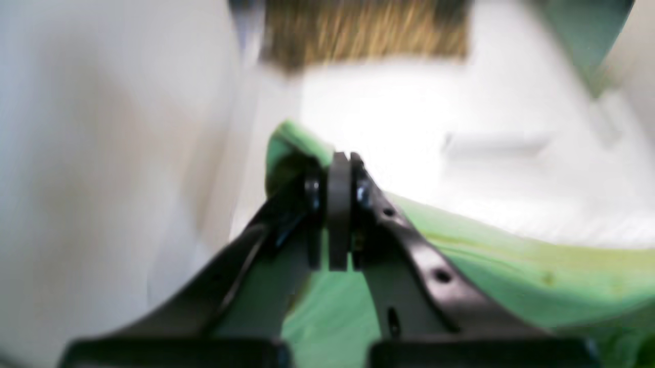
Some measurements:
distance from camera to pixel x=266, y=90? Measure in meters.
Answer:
0.769 meters.
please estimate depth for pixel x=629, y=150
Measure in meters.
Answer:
0.565 meters.
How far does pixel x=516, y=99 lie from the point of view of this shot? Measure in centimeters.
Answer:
65.4 centimeters.
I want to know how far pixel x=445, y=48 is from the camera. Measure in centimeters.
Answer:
78.6 centimeters.
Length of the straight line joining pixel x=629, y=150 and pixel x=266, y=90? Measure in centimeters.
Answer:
84.6 centimeters.
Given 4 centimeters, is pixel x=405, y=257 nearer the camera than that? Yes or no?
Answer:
No.
